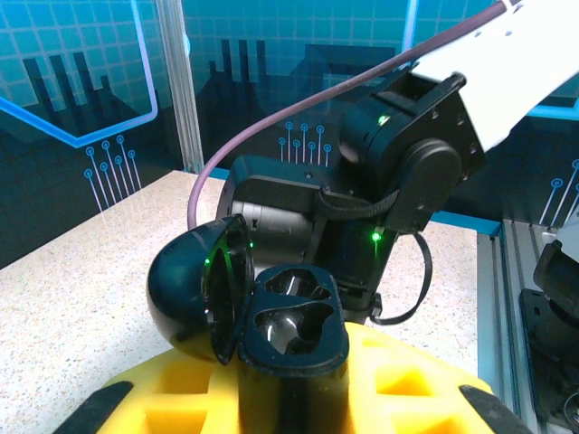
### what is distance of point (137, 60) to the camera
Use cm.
approximately 72.5 centimeters

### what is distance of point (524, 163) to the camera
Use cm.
approximately 61.6 centimeters

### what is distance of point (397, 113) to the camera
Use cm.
approximately 20.3 centimeters

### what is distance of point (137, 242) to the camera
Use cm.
approximately 62.5 centimeters

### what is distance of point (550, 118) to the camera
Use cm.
approximately 57.0 centimeters

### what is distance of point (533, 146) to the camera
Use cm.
approximately 59.9 centimeters

